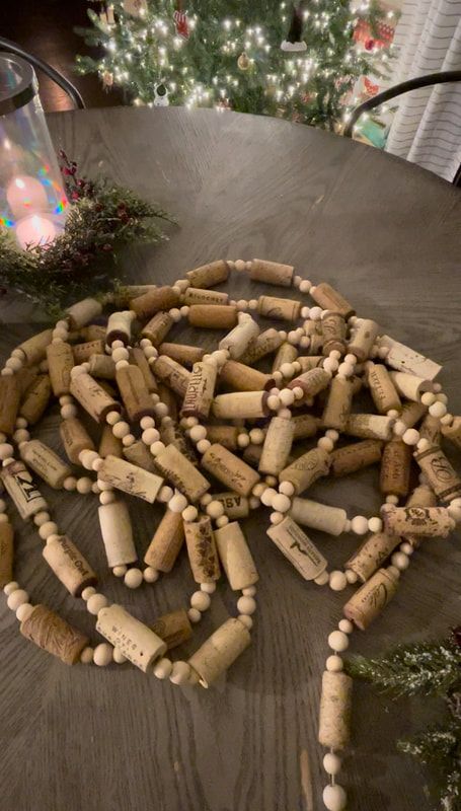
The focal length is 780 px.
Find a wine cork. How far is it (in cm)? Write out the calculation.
Location: (335, 710)
Opposite edges: (333, 748), (336, 672)
Size in the image = √((336 - 333)² + (748 - 672)²) = 76 px
Real size ≈ 4.0 cm
Depth = focal length · real size / size in the image = 780 · 4.0 / 76 = 41.1 cm
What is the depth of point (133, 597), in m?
0.462
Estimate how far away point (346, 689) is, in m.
0.419
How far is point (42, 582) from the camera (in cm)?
46.9
